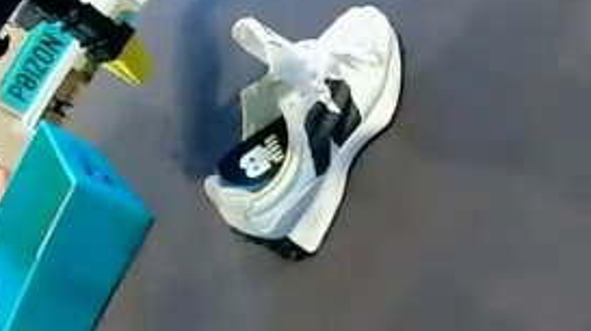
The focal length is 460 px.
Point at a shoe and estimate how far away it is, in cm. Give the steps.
Location: (327, 94)
Edges: (280, 252), (322, 35)
Size in pixels = √((322 - 280)² + (252 - 35)²) = 221 px
Real size ≈ 22.3 cm
Distance = focal length · real size / size in pixels = 460 · 22.3 / 221 = 46.4 cm
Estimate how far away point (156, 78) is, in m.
0.856
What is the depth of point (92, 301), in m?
0.626
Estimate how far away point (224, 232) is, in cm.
55.5
